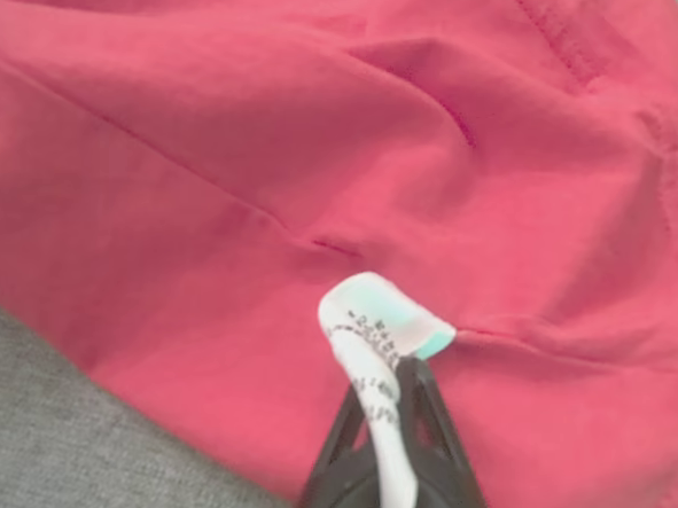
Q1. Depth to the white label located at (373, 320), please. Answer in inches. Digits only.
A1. 4.0

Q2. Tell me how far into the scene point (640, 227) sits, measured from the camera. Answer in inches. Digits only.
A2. 4.4

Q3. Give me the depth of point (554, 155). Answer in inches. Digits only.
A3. 4.7

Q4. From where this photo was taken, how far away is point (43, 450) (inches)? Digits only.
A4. 4.4

